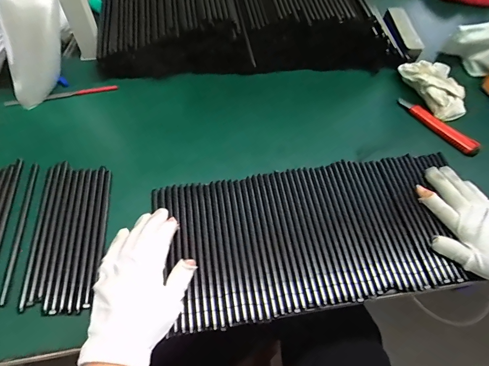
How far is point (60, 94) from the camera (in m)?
0.487
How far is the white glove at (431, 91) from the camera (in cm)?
51.9
